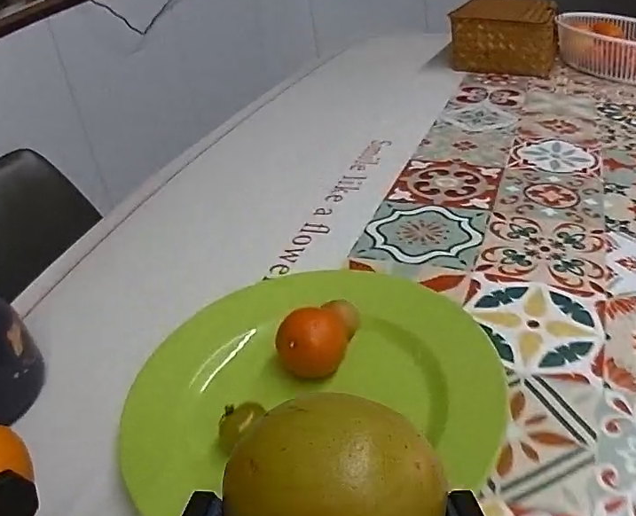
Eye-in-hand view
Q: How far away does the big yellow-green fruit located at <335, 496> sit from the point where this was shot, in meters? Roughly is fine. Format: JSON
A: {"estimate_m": 0.09}
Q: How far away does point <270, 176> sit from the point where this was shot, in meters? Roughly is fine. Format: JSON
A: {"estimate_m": 0.57}
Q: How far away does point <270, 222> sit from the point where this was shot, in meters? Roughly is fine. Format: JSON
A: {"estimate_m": 0.49}
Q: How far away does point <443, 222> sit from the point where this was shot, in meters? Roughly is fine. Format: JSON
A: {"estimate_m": 0.45}
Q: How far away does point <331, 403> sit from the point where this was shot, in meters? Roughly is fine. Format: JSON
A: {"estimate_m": 0.11}
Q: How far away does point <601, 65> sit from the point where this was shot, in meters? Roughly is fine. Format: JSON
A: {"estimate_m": 0.74}
